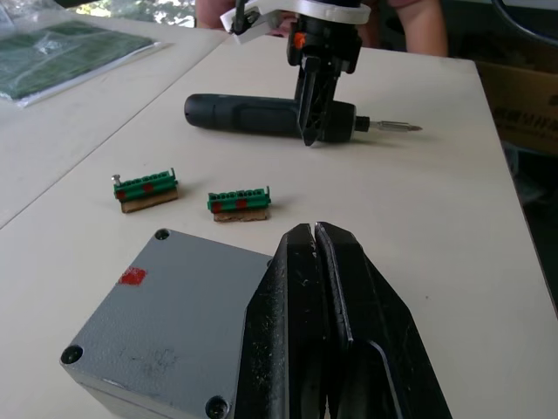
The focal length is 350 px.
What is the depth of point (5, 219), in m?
0.26
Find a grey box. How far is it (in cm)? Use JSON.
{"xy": [155, 351], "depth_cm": 13.6}
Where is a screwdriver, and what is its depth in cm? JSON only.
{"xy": [223, 113], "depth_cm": 34.2}
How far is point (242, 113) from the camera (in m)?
0.34
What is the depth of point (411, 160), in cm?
33.2
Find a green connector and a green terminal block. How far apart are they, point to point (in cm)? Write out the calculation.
Green connector: pixel (144, 187), depth ~ 26.8 cm
Green terminal block: pixel (255, 198), depth ~ 26.5 cm
Gap across the image ~ 8.7 cm
Depth gap = 26.8 - 26.5 = 0.3 cm
Straight-line distance = sqrt(gap across the image**2 + depth gap**2) = sqrt(8.7**2 + 0.3**2) = 8.7 cm
